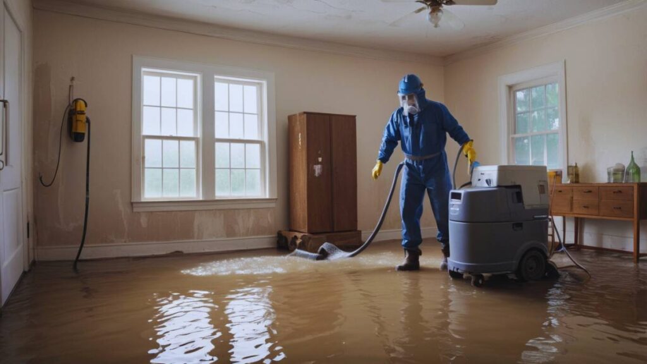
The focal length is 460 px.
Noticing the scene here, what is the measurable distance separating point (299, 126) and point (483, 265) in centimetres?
311

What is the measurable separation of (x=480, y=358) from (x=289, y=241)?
3.83 meters

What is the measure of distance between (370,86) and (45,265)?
15.4ft

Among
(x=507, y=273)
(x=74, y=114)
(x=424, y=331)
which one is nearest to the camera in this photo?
(x=424, y=331)

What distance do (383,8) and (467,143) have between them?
2.02m

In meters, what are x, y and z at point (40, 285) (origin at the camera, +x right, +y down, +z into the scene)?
(-2.26, 0.83, 3.64)

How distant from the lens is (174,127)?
5449 millimetres

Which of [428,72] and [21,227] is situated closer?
[21,227]

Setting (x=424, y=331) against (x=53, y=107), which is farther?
(x=53, y=107)

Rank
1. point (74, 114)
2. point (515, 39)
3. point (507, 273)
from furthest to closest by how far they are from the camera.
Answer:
point (515, 39)
point (74, 114)
point (507, 273)

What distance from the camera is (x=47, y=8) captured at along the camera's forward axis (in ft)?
15.7

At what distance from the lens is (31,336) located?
7.82 ft

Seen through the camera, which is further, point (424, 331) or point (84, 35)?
point (84, 35)

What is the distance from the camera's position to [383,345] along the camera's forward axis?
2170 mm

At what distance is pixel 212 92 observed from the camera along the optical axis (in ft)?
18.4

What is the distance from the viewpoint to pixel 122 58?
5141 mm

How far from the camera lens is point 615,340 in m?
2.21

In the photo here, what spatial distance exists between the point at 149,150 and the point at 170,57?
3.74 ft

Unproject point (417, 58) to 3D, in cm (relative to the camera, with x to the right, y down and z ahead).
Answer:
(147, -193, 710)

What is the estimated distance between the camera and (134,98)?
517 cm

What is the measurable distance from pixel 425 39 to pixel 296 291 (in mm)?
4391

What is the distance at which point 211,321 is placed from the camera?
2.61 m

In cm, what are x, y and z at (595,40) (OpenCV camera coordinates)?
(316, -164, 529)
